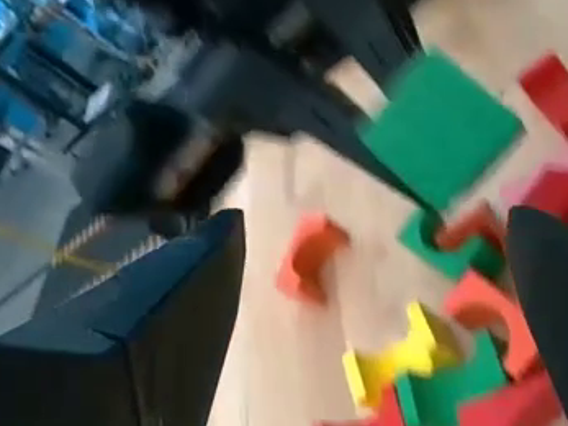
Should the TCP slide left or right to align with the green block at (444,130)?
Right
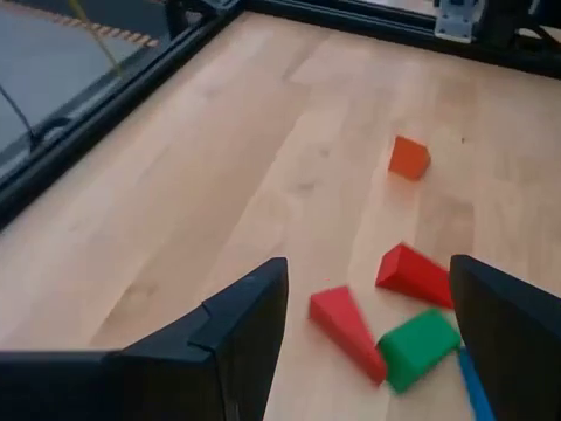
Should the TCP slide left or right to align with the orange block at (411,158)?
Right
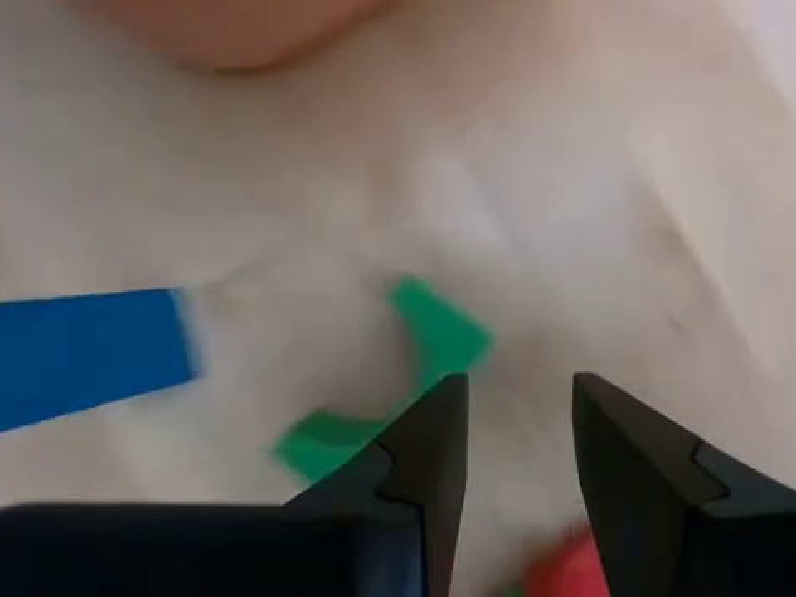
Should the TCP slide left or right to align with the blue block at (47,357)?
Left
